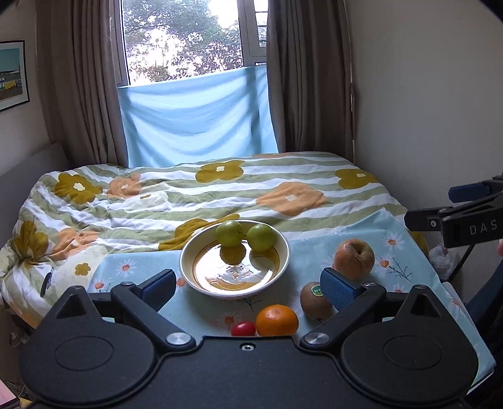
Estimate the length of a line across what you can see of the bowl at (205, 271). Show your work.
Real size ≈ 19.4 cm
Edges: (180, 268), (290, 251)
Apparent size = √((290 - 180)² + (268 - 251)²) = 111 px
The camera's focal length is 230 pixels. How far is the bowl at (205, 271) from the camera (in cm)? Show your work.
Depth = focal length · real size / apparent size = 230 · 19.4 / 111 = 40.2 cm
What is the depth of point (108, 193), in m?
1.182
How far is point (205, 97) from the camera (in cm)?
145.3
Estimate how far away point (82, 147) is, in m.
1.347
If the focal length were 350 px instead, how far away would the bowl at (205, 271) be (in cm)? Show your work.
Depth = focal length · real size / apparent size = 350 · 19.4 / 111 = 61.2 cm
